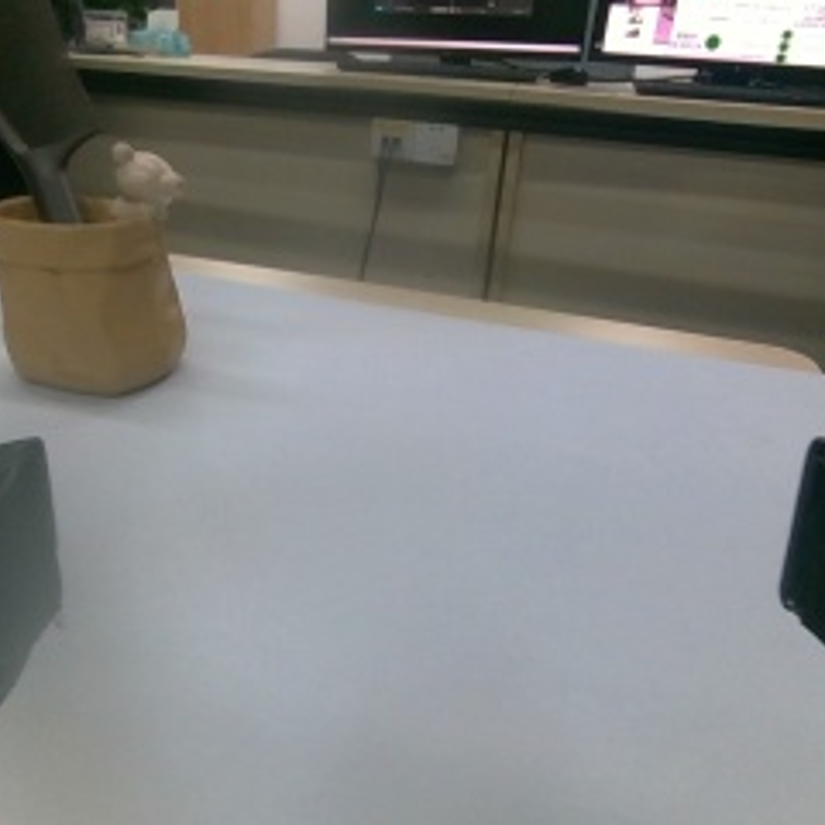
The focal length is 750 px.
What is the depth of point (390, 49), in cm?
179.5
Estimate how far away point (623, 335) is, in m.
0.511
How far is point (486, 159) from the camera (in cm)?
147.1
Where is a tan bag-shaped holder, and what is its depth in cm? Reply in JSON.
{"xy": [94, 331], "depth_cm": 32.6}
